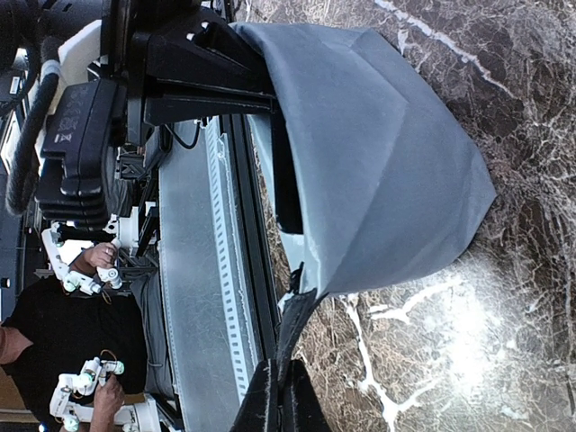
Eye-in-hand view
Operator: In this picture, how far from the camera is the spot at column 483, row 58? Tell me briefly.
Robot: Measured from the camera, the spot at column 483, row 58 is 124 mm away.
Operator: The spot at column 396, row 59 closer than 400 mm to the lens? Answer yes or no.
Robot: yes
Operator: camera to the spot at column 43, row 130 distance pls
Tell me briefly.
Robot: From the lens, the spot at column 43, row 130 is about 77 mm away.
